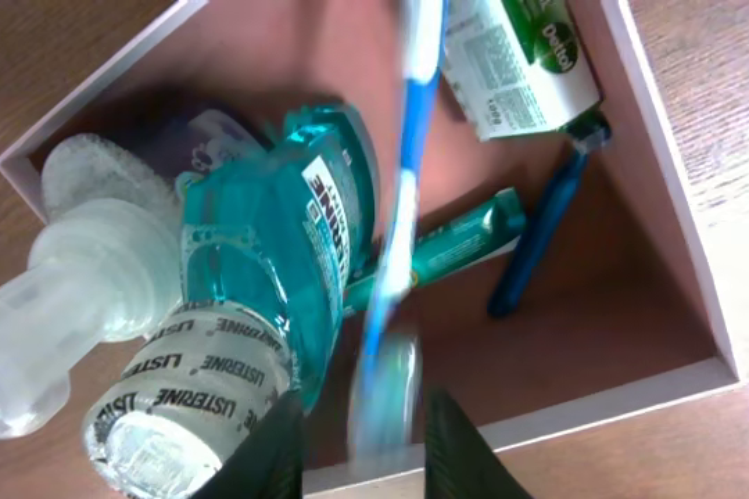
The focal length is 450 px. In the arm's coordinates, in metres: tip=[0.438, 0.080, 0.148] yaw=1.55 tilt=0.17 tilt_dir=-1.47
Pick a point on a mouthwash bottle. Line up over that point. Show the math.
Mouthwash bottle: at (258, 262)
Spot straight below the gripper: (403, 190)
Offset right in the picture: about -0.025 m
Offset up in the picture: about 0.023 m, ignoring height (the point only appears below the landing spot because of the viewpoint)
Picture right, in the arm's axes = (cos(yaw), sin(yaw)) = (cos(1.55), sin(1.55)) = (0.021, 1.000)
Picture up, in the arm's axes = (-sin(yaw), cos(yaw)) = (-1.000, 0.021)
Move = offset right * picture right + offset up * picture up = -0.025 * (0.021, 1.000) + 0.023 * (-1.000, 0.021) = (-0.024, -0.025) m
Target = tip + move = (0.438, 0.080) + (-0.024, -0.025) = (0.414, 0.055) m
Distance to move = sqrt((-0.024)^2 + (-0.025)^2) = 0.035 m
Lined up before moving (within 0.02 m)? 0.035 >= 0.02, so no
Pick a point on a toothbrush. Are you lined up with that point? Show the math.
Toothbrush: at (401, 208)
Spot straight below the gripper: (403, 190)
Offset right in the picture: about 0.000 m
Offset up in the picture: about -0.010 m
Picture right, in the arm's axes = (cos(yaw), sin(yaw)) = (cos(1.55), sin(1.55)) = (0.021, 1.000)
Picture up, in the arm's axes = (-sin(yaw), cos(yaw)) = (-1.000, 0.021)
Move = offset right * picture right + offset up * picture up = 0.000 * (0.021, 1.000) + (-0.010) * (-1.000, 0.021) = (0.010, 0.000) m
Target = tip + move = (0.438, 0.080) + (0.010, 0.000) = (0.448, 0.080) m
Distance to move = sqrt(0.010^2 + 0.000^2) = 0.010 m
Lined up (within 0.02 m)? 0.010 < 0.02, so yes
